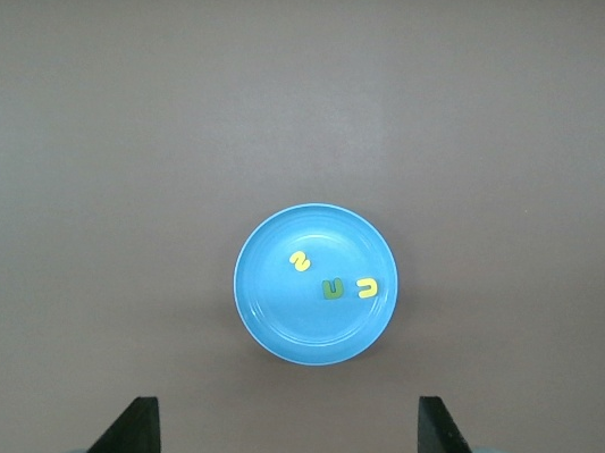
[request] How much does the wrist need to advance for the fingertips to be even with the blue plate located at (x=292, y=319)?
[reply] Approximately 38.6cm
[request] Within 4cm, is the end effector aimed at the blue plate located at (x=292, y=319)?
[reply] No
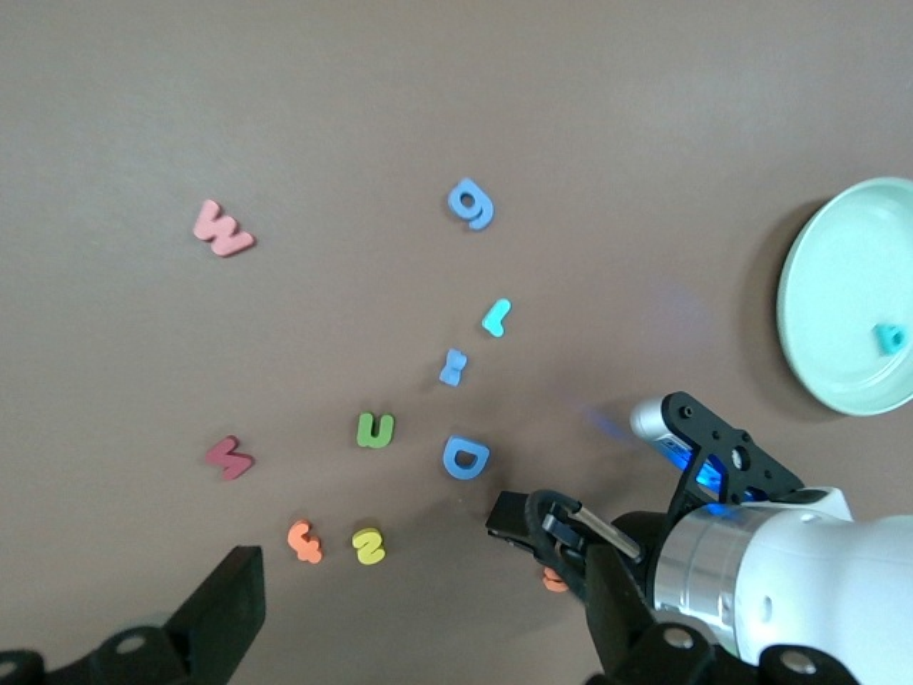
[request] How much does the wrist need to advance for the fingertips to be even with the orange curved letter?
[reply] Approximately 21.5cm
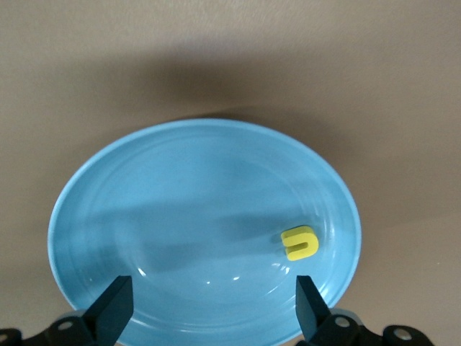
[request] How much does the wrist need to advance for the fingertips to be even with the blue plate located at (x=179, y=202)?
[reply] Approximately 2.4cm
